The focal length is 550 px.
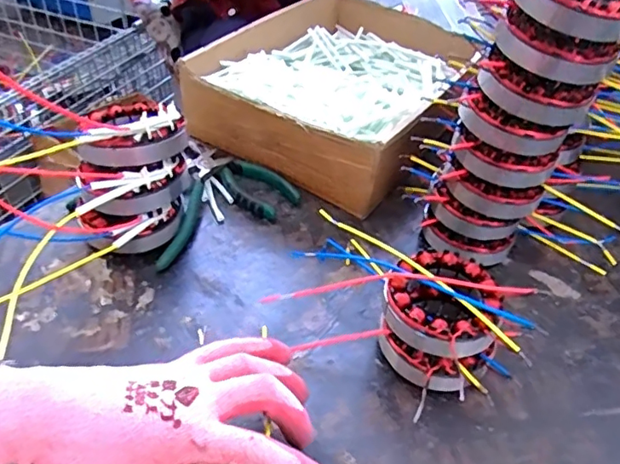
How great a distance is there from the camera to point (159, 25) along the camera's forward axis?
1.062 m

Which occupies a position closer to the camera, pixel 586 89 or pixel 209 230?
pixel 586 89

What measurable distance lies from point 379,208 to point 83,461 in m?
0.354

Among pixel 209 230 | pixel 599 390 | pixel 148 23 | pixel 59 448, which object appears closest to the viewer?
pixel 59 448

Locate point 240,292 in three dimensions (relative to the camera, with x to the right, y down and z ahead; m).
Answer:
(-0.057, 0.050, 0.463)

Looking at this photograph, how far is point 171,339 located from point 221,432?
0.139 metres

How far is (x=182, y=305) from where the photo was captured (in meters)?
0.450

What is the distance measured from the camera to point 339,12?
2.433 feet

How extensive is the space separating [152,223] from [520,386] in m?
0.322

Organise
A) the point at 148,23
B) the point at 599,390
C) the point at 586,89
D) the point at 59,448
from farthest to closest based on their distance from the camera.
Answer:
the point at 148,23 > the point at 599,390 > the point at 586,89 > the point at 59,448

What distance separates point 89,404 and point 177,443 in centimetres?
4.9

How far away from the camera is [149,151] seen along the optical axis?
0.436 meters

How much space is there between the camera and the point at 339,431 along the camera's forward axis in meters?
0.380

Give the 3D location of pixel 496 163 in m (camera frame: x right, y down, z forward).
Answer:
(0.149, -0.054, 0.423)

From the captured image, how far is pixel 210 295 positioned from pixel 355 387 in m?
0.139

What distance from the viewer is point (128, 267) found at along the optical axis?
1.564ft

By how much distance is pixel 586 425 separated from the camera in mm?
394

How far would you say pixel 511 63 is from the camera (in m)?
0.381

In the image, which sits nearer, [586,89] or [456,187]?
[586,89]

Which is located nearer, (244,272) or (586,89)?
(586,89)

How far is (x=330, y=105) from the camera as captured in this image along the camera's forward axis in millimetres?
551

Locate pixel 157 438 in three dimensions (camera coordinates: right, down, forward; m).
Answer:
(-0.078, 0.106, 0.293)

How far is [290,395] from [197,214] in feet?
0.796
